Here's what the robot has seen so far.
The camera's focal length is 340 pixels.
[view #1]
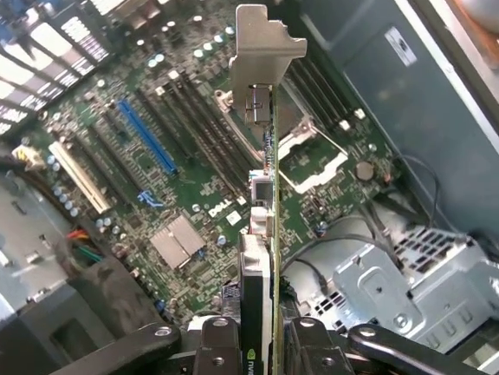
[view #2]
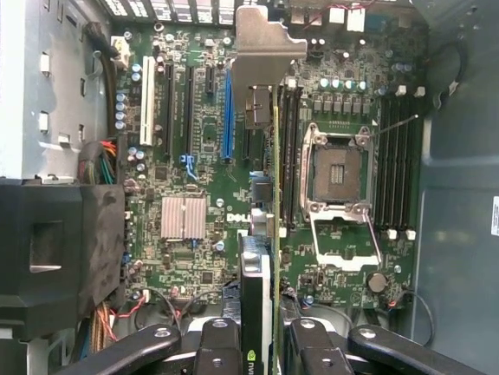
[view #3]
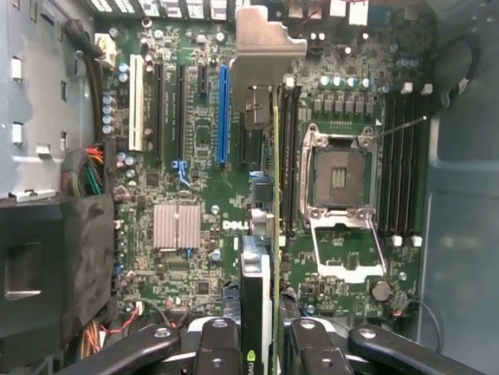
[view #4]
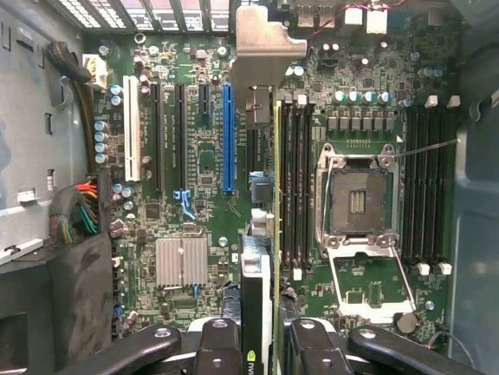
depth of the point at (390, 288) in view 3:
0.348 metres
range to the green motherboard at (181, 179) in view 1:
0.363 metres
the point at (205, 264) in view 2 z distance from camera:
0.353 metres
